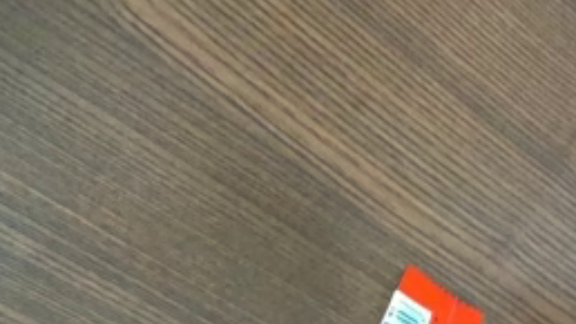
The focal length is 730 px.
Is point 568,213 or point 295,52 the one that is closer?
point 295,52

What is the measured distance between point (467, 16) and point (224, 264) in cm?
11.9

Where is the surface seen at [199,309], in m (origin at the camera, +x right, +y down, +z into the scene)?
(-0.029, 0.048, 0.234)

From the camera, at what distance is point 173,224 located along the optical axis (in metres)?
0.23

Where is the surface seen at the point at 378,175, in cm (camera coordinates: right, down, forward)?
(3.0, 0.5, 25.3)

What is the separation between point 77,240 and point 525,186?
16.0 centimetres

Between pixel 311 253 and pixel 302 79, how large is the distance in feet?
0.19

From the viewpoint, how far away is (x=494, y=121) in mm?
266

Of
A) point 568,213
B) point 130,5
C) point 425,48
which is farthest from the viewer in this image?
point 568,213

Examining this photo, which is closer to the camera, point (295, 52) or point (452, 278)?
point (295, 52)

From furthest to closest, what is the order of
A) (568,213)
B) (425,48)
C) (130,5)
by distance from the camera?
(568,213) > (425,48) > (130,5)

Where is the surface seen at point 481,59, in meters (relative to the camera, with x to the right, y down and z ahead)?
(0.065, -0.035, 0.263)

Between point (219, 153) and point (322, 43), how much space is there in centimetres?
4.9

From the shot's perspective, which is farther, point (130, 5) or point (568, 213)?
point (568, 213)

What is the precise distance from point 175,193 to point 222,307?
41 mm

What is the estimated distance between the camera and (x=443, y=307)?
10.28 inches

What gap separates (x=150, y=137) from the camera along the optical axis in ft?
0.74

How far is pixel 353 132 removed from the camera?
0.815ft

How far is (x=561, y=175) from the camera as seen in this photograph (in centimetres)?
27.7

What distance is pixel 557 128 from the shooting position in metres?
0.28

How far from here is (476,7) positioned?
0.26 metres

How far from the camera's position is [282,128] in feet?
0.79
